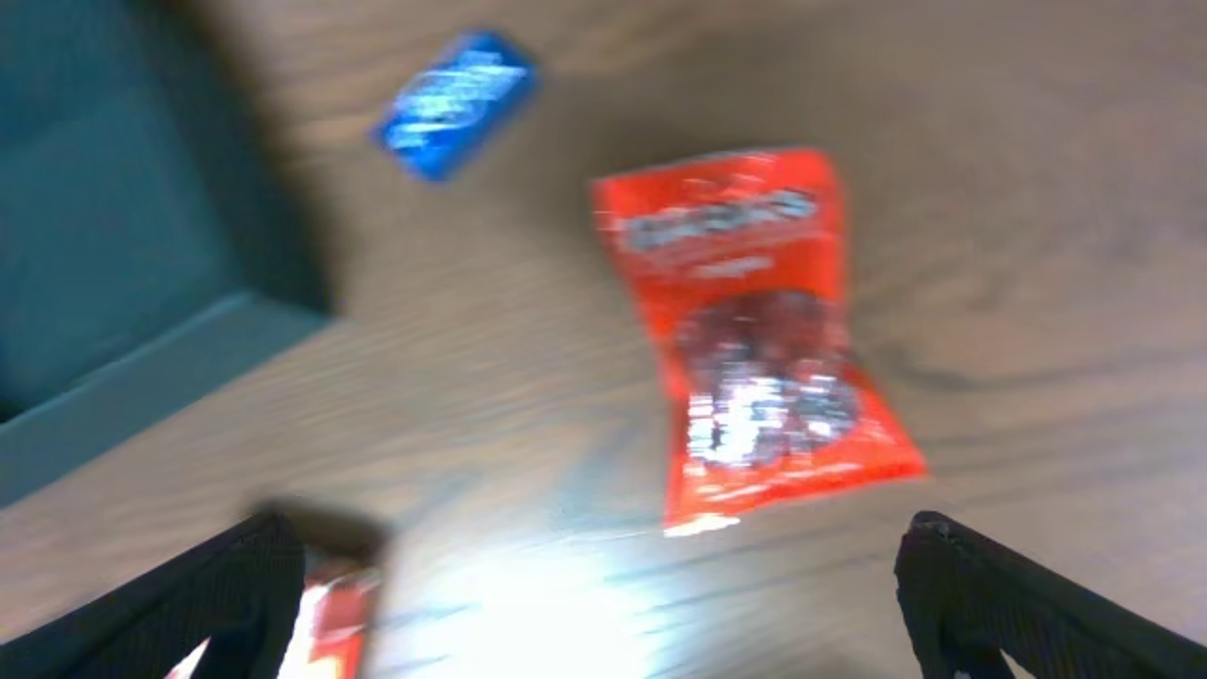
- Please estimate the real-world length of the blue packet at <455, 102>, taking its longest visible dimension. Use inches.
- 3.2 in
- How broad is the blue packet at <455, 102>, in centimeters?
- 4.3 cm
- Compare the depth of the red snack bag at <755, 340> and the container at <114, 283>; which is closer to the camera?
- the red snack bag
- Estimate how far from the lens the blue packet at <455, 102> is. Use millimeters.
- 299 mm
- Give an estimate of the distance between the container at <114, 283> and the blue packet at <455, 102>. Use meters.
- 0.209 m
